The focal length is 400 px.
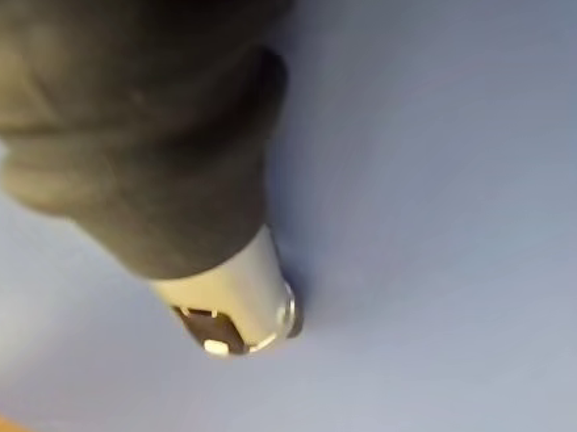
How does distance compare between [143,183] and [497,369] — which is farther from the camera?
[497,369]

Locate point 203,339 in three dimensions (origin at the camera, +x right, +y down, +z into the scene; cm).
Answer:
(-1.8, 2.7, 8.7)

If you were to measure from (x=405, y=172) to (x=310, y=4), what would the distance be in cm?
3.4

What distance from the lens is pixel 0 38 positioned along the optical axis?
0.04m

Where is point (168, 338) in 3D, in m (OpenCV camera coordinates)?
(-0.034, 0.035, 0.117)

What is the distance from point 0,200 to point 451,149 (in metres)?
0.10

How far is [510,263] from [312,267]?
0.04m

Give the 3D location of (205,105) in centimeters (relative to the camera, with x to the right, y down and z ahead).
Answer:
(-1.1, -1.4, 5.2)

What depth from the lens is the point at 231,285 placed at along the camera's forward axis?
76 mm

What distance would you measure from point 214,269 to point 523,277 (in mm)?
65

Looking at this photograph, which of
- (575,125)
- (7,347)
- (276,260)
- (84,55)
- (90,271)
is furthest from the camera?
(7,347)

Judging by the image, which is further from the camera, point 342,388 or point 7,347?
point 7,347

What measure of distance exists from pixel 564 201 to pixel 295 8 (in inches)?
2.32

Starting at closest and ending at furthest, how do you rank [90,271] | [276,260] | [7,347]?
[276,260], [90,271], [7,347]

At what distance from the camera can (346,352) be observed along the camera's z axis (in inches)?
4.21

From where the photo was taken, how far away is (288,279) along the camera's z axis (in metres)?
0.10

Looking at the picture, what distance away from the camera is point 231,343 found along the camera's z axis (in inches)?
3.43

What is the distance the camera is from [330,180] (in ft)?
0.27

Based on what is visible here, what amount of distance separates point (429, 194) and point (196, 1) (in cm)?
5.4

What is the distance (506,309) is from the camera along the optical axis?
0.09 meters

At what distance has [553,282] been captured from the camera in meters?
0.08

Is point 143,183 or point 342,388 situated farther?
point 342,388

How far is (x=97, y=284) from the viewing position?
0.366 feet
